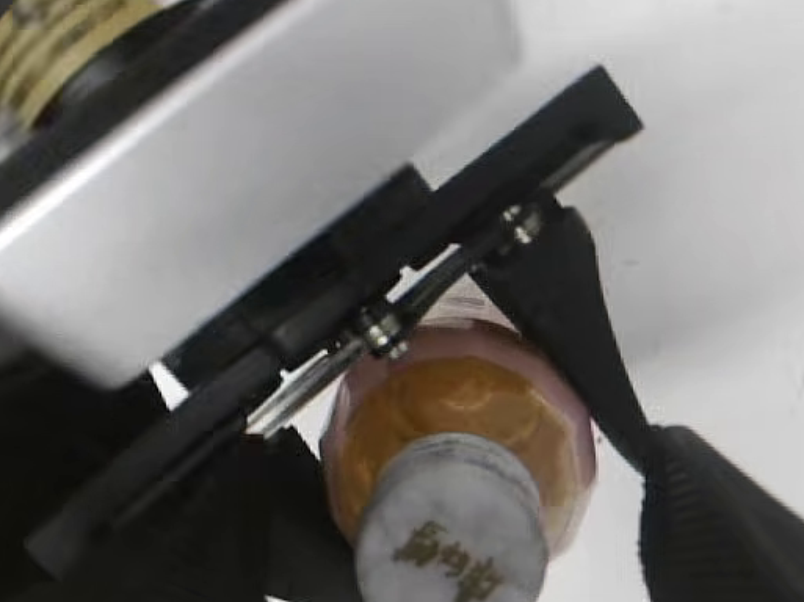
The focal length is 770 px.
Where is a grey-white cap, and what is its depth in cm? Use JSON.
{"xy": [452, 547], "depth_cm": 11.4}
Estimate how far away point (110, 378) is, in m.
0.09
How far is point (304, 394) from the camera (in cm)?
17.2
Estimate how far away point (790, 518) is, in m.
0.09
